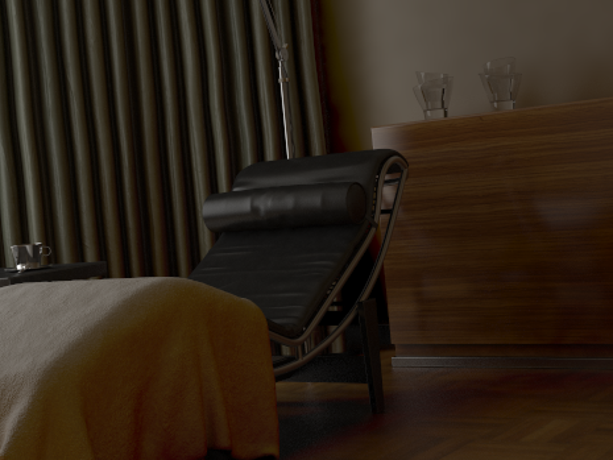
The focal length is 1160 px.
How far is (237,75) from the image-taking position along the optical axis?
183 inches

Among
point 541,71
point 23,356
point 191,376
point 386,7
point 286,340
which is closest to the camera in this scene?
point 23,356

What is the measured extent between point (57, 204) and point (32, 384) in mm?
2122

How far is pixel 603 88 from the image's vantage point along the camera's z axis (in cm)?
430

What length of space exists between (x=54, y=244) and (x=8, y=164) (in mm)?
359

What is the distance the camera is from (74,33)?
449 centimetres

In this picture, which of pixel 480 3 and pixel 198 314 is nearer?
pixel 198 314

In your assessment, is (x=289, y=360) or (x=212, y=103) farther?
(x=212, y=103)

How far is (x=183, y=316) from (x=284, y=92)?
1606 millimetres

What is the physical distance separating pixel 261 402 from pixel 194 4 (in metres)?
2.21

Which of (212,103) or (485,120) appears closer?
(485,120)

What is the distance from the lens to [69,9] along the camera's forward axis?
4.48 meters

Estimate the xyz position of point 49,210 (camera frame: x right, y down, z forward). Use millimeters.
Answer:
(-1008, -78, 4529)

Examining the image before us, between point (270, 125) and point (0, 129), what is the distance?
1059 millimetres

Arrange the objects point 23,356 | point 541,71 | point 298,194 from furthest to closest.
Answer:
point 541,71
point 298,194
point 23,356

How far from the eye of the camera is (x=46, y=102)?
14.7ft

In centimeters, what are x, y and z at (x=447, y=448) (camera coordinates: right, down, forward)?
(36, 56, 300)

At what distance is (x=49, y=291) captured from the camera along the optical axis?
2.88m

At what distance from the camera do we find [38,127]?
178 inches

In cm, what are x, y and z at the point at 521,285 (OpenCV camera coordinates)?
(74, 19, 406)

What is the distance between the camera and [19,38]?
14.5 ft

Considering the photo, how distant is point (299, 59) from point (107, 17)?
0.79m

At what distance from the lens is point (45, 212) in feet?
14.8
